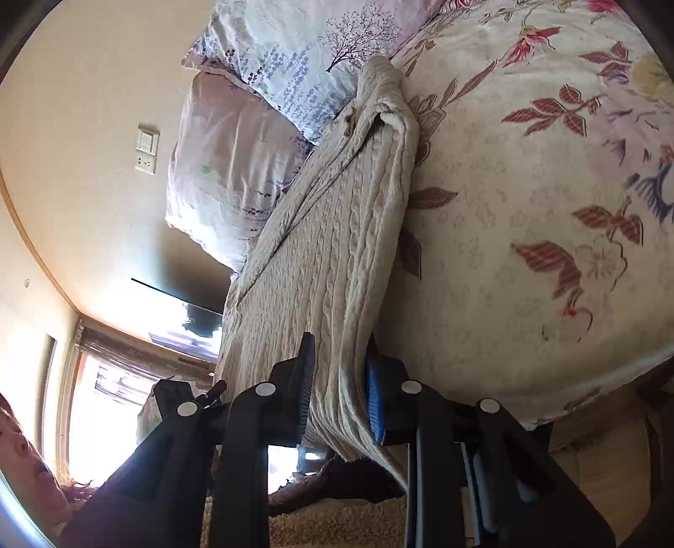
Estimate the distance between the camera and the spot at pixel (474, 337). Report lengths in centimeters. Roughly is fine.
Its depth is about 8 cm.
how far past the spot at pixel (335, 98) is the spot at pixel (183, 335), depth-wise
Report lengths in centimeters. Roughly is fine.
by 118 cm
From where this photo was taken, how far away is the spot at pixel (140, 148)? Report lengths in centimeters. Roughly is fine.
57 cm, roughly.
I want to know how far the spot at pixel (431, 153) is from the camera. Report lengths in centimeters. Roughly is fine.
About 14 cm from the camera.
Looking at this photo, what's the depth of the spot at pixel (526, 203)? Report lengths in centimeters. Roughly is fine.
The camera is 8 cm from the spot at pixel (526, 203).
